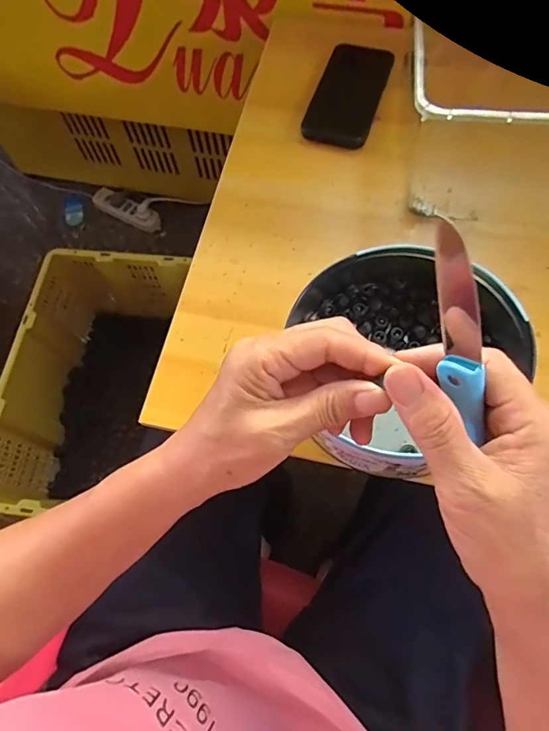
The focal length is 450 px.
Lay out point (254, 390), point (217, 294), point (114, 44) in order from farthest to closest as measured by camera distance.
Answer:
point (114, 44) → point (217, 294) → point (254, 390)

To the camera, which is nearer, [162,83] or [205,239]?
[205,239]

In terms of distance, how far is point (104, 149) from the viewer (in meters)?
1.051

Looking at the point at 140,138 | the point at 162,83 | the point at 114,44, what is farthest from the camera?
the point at 140,138

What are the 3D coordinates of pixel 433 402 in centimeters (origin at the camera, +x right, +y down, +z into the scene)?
(7.2, 1.7, 20.3)

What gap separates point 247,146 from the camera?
530mm

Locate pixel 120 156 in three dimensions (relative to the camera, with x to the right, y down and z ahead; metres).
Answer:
(-0.364, -0.494, 1.061)

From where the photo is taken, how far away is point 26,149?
43.81 inches

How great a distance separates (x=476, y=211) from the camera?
19.06 inches

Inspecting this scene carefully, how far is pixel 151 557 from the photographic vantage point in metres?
0.462

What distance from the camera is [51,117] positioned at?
980 mm

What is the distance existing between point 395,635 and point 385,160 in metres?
0.499

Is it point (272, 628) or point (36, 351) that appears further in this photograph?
point (36, 351)

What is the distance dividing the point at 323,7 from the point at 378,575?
0.716 meters

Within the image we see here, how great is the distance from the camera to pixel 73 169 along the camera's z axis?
1.111 meters

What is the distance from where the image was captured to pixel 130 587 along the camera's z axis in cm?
45.1

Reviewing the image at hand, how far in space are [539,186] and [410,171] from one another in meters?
0.138

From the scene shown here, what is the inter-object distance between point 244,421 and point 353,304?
240 millimetres

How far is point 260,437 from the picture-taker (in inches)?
8.89

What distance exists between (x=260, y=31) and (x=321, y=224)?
389 mm

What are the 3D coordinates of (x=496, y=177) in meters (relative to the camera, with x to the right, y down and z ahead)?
(0.243, -0.206, 0.492)

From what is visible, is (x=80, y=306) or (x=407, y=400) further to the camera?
(x=80, y=306)

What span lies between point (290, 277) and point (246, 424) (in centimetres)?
27.7
